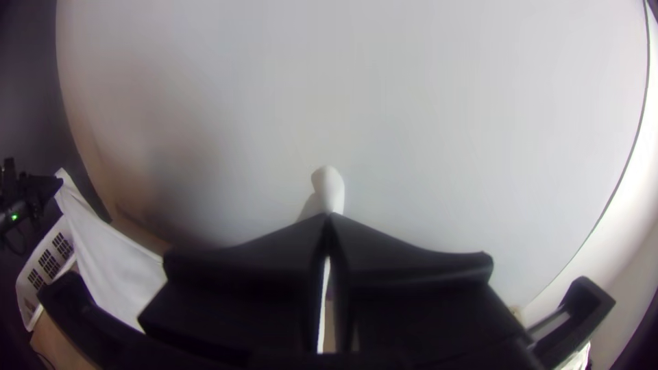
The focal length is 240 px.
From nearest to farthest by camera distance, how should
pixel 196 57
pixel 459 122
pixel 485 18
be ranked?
pixel 485 18 < pixel 459 122 < pixel 196 57

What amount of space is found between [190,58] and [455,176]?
0.526 meters

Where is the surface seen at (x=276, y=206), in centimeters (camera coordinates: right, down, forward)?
(-11.2, 10.5, 48.2)

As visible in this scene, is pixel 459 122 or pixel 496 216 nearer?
pixel 459 122

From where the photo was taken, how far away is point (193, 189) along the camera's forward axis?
0.532 m

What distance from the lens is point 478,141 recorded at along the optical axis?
32.0 centimetres

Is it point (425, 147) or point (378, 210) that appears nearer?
point (425, 147)

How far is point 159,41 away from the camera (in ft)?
1.163

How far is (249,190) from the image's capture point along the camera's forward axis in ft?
1.576

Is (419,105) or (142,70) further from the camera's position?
(142,70)

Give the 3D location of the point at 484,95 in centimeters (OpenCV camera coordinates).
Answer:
(22.8, -9.1, 28.4)

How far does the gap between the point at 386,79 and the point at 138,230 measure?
777 millimetres

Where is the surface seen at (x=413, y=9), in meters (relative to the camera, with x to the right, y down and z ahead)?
(0.112, -0.198, 0.255)

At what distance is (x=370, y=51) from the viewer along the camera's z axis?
29.9 cm

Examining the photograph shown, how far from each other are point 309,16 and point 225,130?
262mm

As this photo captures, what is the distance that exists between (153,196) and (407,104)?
2.593ft

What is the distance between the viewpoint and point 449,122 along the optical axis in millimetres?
319

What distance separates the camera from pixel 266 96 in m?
0.368

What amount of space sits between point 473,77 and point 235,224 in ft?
1.956

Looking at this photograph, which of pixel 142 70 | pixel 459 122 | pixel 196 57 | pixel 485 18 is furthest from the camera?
pixel 142 70

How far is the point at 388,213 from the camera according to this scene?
427mm

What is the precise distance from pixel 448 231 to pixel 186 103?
597 mm

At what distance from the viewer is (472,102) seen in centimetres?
29.5
